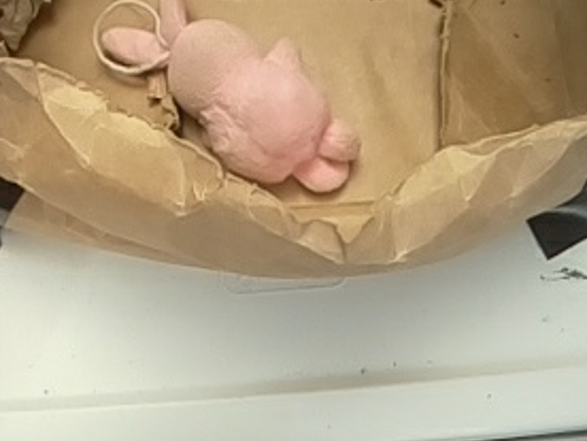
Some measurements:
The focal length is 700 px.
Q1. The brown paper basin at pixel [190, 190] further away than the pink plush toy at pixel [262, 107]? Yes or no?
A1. no

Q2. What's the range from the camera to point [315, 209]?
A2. 28.1 centimeters.

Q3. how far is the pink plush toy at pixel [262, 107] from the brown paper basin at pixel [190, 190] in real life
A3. It's about 9.7 centimeters.

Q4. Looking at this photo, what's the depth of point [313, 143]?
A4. I'd say 25.6 centimeters.

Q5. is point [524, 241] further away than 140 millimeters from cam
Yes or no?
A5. yes

